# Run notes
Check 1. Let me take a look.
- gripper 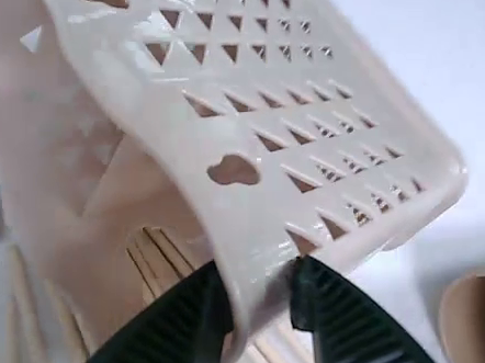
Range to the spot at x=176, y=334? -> 10.0 cm.
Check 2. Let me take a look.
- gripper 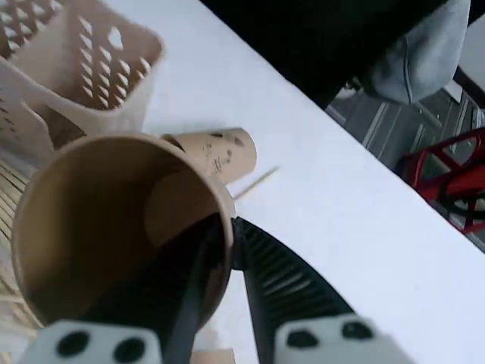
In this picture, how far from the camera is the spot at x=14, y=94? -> 20.3 cm.
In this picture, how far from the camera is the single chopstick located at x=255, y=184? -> 39.6 cm.
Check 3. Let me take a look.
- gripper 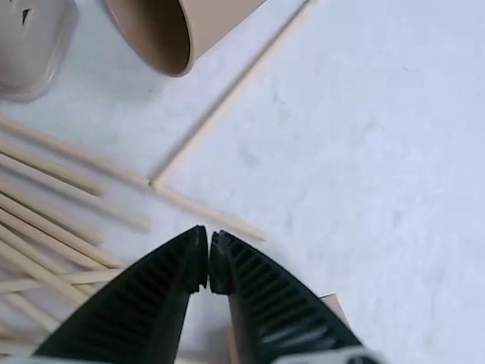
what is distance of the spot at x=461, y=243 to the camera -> 24.0 cm.
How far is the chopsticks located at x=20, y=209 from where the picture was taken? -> 19.8 cm.
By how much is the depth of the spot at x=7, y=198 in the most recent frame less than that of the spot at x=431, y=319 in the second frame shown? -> 22.8 cm.
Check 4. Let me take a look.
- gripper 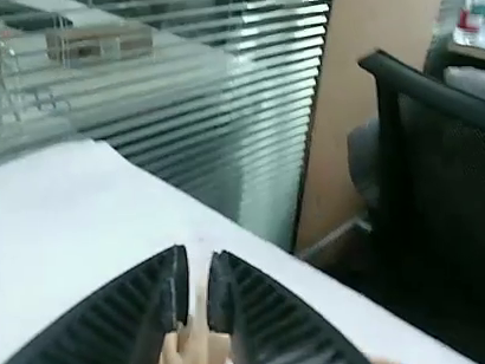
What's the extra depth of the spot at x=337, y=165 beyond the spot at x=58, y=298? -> 75.1 cm.
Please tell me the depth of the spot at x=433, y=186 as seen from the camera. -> 59.6 cm.
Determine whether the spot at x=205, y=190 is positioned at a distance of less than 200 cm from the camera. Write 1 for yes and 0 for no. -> 1
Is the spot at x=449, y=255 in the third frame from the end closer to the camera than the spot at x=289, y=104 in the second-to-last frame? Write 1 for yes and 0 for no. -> 0
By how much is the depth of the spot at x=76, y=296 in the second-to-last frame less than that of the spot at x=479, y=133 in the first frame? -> 11.3 cm.
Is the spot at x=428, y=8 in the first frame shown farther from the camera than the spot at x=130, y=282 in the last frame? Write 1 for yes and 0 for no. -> 1
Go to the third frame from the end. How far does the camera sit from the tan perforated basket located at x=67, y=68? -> 28.0 cm.
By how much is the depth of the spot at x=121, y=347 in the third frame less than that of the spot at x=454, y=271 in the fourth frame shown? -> 54.4 cm.
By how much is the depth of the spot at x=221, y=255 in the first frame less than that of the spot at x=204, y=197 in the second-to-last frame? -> 9.8 cm.
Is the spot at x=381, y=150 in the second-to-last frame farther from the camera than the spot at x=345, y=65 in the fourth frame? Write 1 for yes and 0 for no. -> 0
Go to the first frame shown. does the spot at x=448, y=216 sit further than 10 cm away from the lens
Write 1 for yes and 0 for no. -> 1
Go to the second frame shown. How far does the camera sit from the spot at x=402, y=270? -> 43.5 cm.
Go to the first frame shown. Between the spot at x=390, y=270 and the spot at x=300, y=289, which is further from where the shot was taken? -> The spot at x=390, y=270.
